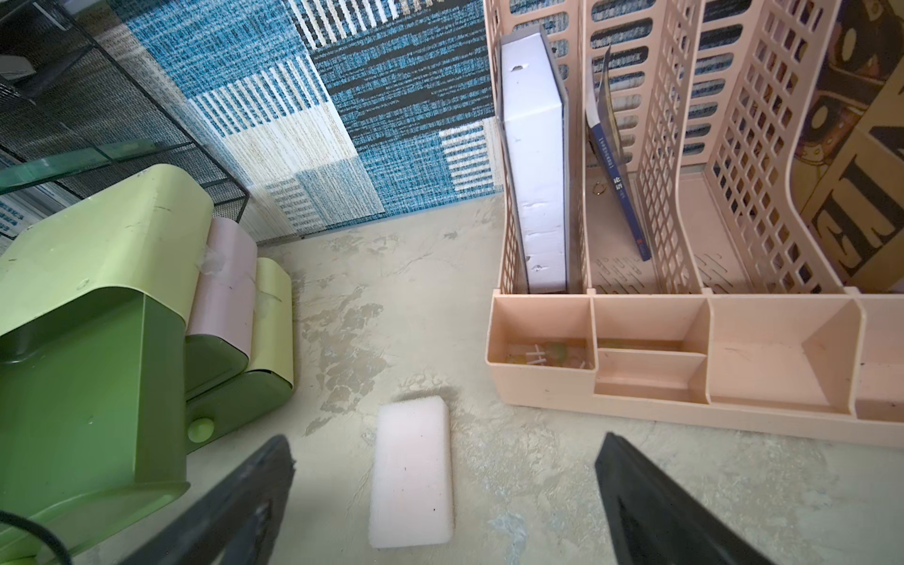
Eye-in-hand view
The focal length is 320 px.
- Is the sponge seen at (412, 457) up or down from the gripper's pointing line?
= down
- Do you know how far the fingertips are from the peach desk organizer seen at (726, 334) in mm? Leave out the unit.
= 288
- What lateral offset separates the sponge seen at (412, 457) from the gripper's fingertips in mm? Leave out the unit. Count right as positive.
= -33
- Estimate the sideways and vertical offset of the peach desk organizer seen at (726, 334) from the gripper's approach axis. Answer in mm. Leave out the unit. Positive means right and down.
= 232, 68
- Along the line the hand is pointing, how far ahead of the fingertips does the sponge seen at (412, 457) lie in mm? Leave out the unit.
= 133
